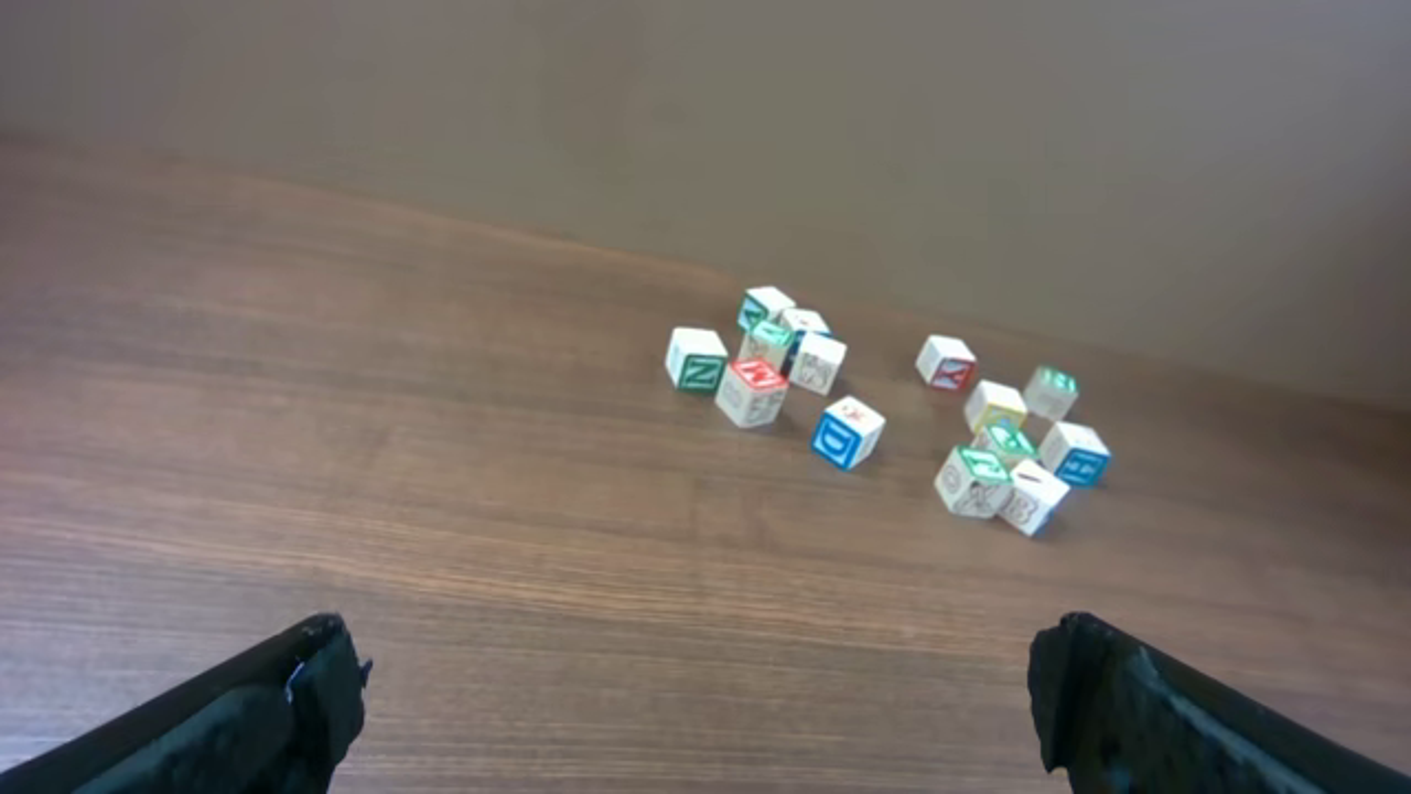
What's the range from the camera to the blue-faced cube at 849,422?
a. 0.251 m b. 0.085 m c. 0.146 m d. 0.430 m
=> d. 0.430 m
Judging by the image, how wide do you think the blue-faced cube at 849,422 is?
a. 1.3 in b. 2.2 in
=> a. 1.3 in
